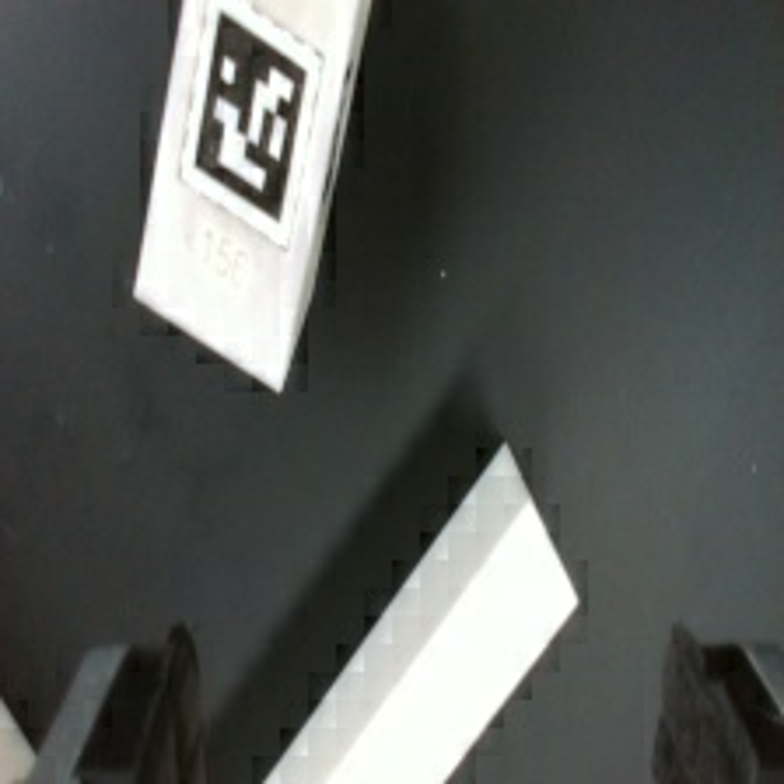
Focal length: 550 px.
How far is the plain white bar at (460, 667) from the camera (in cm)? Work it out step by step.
True span ~ 4.2 cm
Endpoints: (382, 612), (505, 699)
Span in the image = sqrt((505 - 382)**2 + (699 - 612)**2) = 151 px
Distance from the camera = focal length * true span / span in the image = 550 * 4.2 / 151 = 15.3 cm
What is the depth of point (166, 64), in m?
0.153
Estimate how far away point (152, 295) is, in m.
0.128
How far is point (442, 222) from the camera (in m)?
0.160
